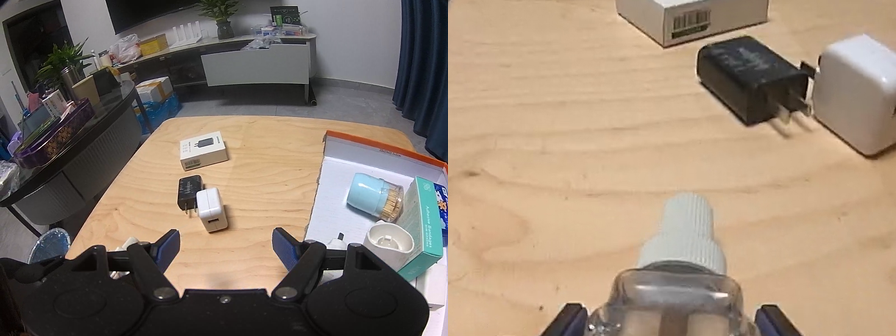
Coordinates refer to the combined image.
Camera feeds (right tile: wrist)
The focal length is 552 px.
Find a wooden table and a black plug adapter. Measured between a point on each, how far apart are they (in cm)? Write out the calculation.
Wooden table: pixel (528, 148), depth ≈ 23.7 cm
Black plug adapter: pixel (749, 78), depth ≈ 24.1 cm
Offset in the image plane ≈ 10.3 cm
Depth offset = 24.1 − 23.7 = 0.4 cm
Total distance = √(offset in the image plane² + depth offset²) = √(10.3² + 0.4²) = 10.3 cm
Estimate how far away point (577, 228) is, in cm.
20.3
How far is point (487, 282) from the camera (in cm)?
18.2
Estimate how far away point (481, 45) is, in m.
0.307
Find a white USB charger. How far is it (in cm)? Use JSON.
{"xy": [870, 93], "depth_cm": 21.8}
